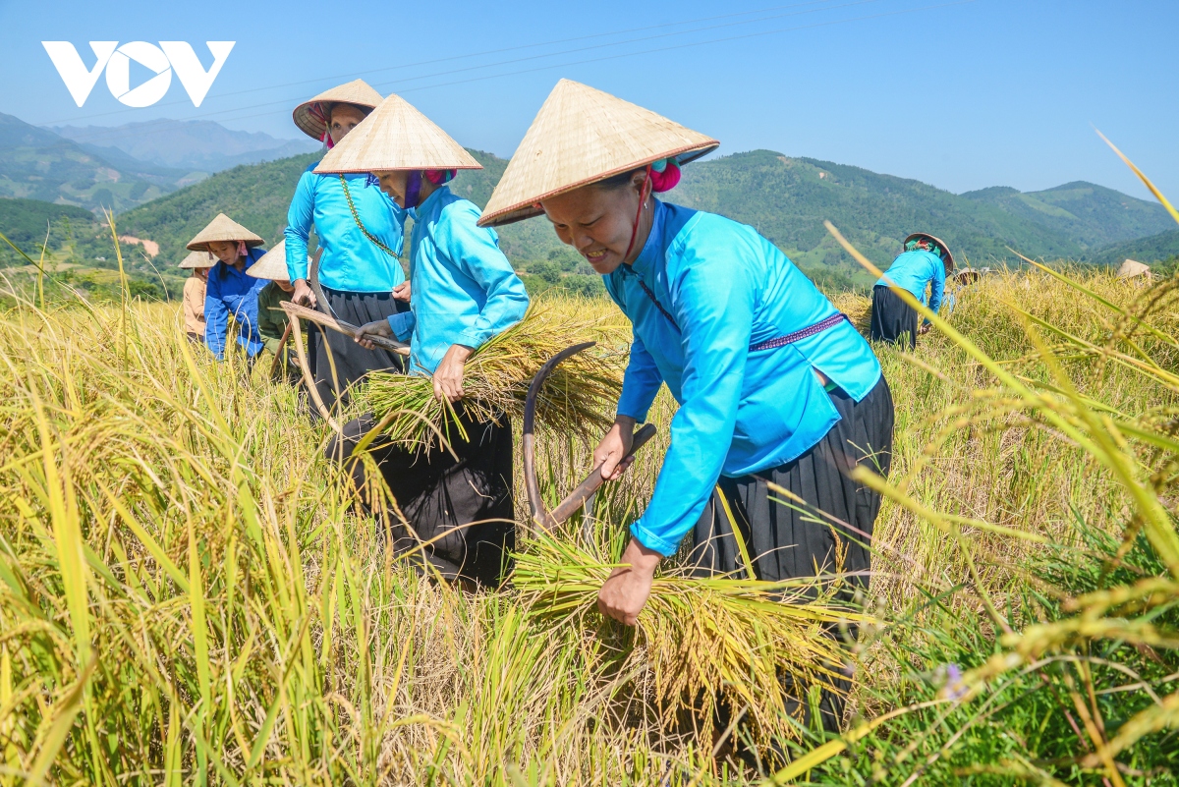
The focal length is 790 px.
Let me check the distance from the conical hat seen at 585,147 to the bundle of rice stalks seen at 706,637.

0.86 m

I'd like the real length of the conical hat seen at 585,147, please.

0.42 m

